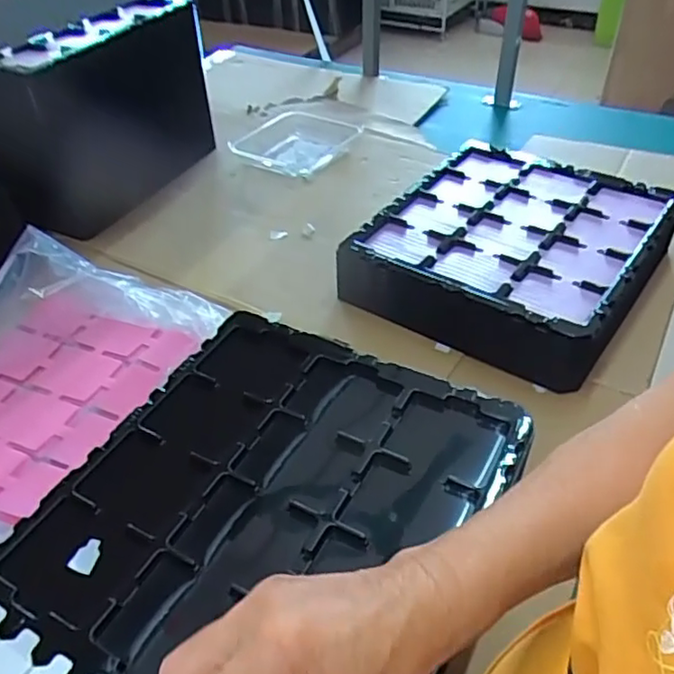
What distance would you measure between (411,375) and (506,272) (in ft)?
0.824

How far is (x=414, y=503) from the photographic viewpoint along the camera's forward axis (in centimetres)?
62.4

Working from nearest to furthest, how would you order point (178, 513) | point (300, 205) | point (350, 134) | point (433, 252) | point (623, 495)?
point (623, 495) → point (178, 513) → point (433, 252) → point (300, 205) → point (350, 134)

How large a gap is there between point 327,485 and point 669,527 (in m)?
0.358

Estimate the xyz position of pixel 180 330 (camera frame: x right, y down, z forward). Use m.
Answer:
(-0.205, -0.008, 0.817)

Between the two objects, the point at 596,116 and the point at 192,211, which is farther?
the point at 596,116

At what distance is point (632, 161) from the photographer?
114.9cm

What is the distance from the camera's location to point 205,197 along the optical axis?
1.086 m

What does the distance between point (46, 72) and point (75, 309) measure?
0.335 m

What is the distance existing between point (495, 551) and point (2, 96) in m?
0.919

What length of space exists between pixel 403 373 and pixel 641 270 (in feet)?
1.239

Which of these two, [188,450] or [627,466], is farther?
[188,450]

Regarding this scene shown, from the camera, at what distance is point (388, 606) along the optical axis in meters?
0.276

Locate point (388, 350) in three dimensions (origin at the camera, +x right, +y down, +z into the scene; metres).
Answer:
(0.065, 0.017, 0.797)

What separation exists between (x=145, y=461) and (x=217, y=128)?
3.012ft

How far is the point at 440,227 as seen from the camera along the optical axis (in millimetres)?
888

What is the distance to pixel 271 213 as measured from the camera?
1.071m

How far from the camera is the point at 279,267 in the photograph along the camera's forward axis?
0.961 m

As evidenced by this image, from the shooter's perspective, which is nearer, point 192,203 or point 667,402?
point 667,402

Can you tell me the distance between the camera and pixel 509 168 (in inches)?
38.57

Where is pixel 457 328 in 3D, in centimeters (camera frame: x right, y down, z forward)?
(14.9, -1.0, 77.9)

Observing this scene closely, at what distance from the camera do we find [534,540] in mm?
310

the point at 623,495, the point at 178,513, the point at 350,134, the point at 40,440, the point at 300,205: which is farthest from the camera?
the point at 350,134
